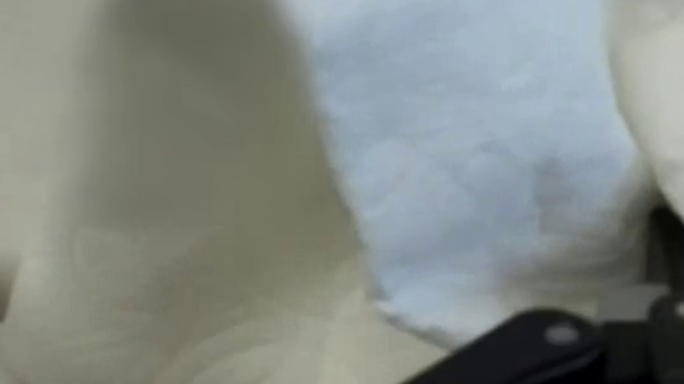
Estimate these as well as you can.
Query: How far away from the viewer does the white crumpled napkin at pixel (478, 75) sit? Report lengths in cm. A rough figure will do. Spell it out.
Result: fifteen centimetres
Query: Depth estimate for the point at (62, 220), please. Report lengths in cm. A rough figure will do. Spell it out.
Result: eighteen centimetres
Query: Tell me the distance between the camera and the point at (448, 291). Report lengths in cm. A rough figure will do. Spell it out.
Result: sixteen centimetres
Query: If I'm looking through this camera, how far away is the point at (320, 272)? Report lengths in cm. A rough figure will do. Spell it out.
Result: eighteen centimetres
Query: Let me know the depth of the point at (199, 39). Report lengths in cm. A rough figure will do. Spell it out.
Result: seventeen centimetres
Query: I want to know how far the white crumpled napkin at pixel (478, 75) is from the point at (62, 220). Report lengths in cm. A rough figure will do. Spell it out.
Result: eight centimetres
